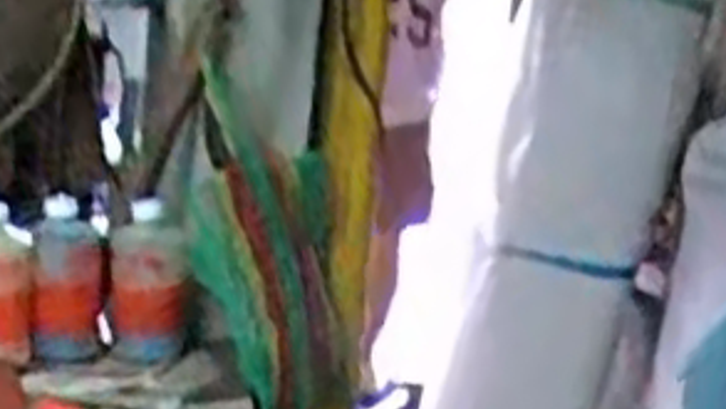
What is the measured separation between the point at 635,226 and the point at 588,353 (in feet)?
0.765

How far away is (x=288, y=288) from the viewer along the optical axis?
144.9 centimetres

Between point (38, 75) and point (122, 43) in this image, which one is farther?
point (122, 43)

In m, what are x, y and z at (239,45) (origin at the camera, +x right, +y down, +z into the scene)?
(-0.127, -0.163, 1.503)

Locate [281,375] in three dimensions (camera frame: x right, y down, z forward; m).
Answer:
(-0.079, 0.165, 1.407)

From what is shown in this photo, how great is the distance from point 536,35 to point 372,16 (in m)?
0.849

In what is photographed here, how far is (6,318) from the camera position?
4.650 feet

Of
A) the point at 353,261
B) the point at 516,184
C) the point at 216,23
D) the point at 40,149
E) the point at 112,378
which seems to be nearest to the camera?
the point at 112,378

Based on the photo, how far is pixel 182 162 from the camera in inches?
57.05

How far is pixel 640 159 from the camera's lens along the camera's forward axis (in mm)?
2503

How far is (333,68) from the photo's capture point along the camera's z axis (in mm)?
1493

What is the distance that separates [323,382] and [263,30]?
0.381 m

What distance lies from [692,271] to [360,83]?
0.849 meters

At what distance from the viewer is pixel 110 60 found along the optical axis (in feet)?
6.463

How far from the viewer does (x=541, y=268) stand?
2461mm

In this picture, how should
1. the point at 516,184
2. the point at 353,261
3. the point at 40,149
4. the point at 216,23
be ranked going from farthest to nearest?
the point at 516,184 > the point at 40,149 > the point at 353,261 > the point at 216,23

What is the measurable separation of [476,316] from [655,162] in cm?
43.2

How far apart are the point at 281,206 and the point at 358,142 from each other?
0.221m

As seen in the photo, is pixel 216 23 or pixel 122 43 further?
pixel 122 43

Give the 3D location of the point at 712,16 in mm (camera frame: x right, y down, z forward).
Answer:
(590, -318, 2538)

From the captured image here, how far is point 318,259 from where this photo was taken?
154.4 centimetres

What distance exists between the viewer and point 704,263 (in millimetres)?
2232

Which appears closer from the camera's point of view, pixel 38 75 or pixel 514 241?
pixel 38 75
